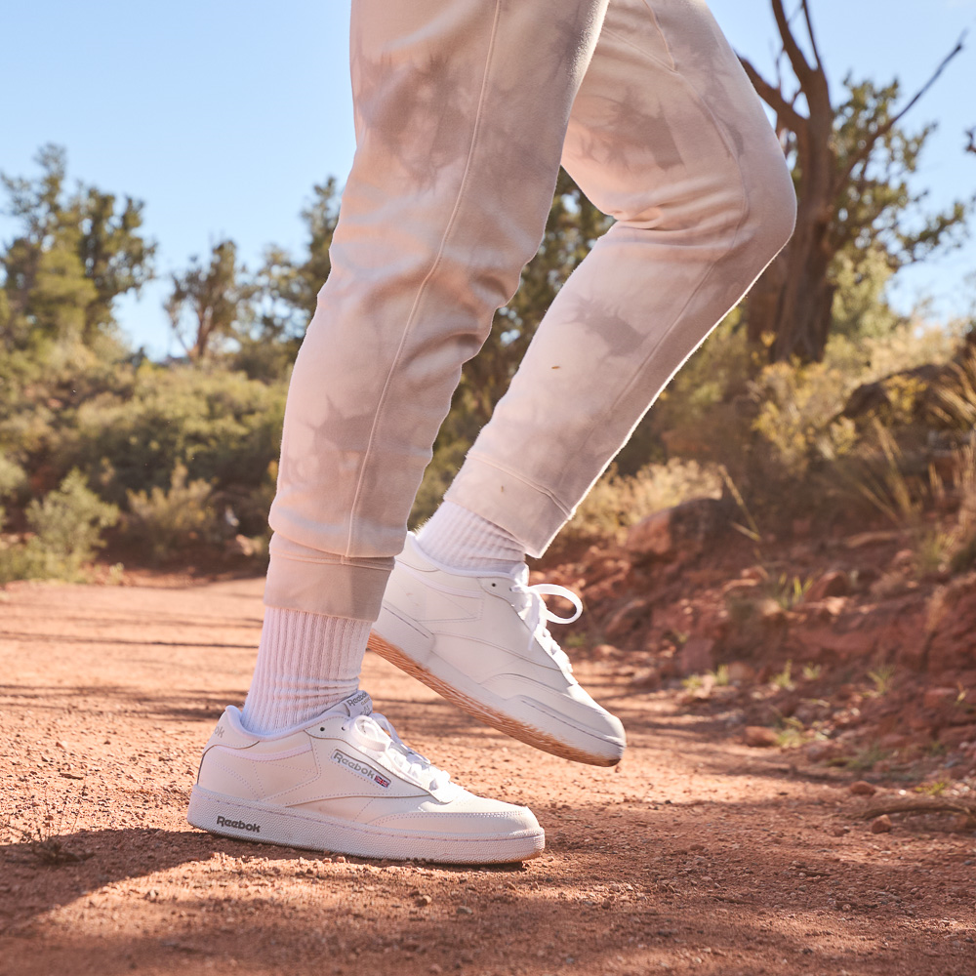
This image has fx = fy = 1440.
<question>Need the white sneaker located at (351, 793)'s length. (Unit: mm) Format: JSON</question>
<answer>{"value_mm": 277}</answer>
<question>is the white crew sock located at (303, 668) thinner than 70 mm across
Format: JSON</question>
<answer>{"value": false}</answer>
